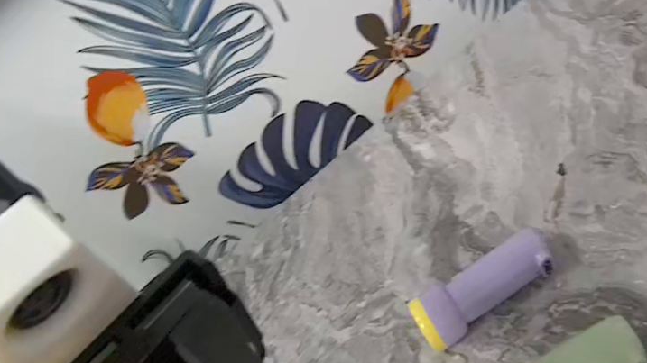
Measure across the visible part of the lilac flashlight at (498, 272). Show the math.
Physical size ≈ 12.1 cm
Endpoints: (421, 329), (544, 239)
Size in the image = sqrt((544 - 421)^2 + (329 - 239)^2) = 152 px
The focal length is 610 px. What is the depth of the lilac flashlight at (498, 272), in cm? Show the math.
Depth = focal length * physical size / size in the image = 610 * 12.1 / 152 = 48.6 cm
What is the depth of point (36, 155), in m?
0.696
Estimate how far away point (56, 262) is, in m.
0.152
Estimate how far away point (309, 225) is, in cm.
72.6
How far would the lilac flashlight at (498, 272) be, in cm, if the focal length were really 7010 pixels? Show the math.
Depth = focal length * physical size / size in the image = 7010 * 12.1 / 152 = 558.0 cm
